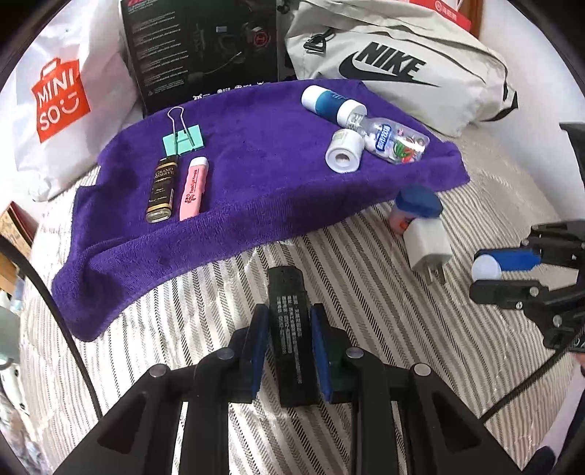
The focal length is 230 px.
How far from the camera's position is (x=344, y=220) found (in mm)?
159

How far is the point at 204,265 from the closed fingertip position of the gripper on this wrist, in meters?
0.063

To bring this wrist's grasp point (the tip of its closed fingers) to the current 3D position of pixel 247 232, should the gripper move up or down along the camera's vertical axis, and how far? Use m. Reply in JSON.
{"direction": "up", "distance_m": 0.047}

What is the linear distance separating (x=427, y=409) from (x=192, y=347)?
12.1cm

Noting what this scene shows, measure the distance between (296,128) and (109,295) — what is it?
234mm

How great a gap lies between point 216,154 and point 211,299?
14.1 cm

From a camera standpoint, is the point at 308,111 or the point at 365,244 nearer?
the point at 365,244

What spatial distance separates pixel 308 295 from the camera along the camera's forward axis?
0.434ft

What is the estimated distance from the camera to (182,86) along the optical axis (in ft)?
0.747

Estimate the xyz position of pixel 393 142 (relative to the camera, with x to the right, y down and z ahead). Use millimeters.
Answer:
(95, -101, 170)

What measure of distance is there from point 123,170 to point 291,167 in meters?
0.173

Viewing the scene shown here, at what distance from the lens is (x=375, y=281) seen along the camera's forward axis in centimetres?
13.6

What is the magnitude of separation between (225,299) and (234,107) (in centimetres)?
23.2

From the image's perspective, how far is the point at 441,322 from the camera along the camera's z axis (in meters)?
0.119

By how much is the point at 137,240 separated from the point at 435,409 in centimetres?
15.9

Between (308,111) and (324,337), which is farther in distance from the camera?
(308,111)

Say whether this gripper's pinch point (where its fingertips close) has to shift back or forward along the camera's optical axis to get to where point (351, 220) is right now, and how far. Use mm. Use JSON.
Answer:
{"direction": "forward", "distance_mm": 29}

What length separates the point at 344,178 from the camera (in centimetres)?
12.9

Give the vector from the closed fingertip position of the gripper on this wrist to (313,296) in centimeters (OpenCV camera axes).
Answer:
(1.5, -0.9, 0.1)

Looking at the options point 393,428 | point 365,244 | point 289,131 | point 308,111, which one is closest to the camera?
point 393,428

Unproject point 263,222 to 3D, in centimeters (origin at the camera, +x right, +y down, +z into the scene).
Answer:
(-1.5, -1.8, 12.9)

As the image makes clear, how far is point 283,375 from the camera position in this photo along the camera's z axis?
0.101 metres

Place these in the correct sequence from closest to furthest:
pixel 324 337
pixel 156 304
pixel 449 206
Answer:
pixel 324 337
pixel 156 304
pixel 449 206

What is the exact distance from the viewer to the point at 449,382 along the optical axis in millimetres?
98

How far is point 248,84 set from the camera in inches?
10.52

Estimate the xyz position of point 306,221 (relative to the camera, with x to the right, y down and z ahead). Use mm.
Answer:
(11, -20, 142)

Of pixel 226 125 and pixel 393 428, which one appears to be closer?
pixel 393 428
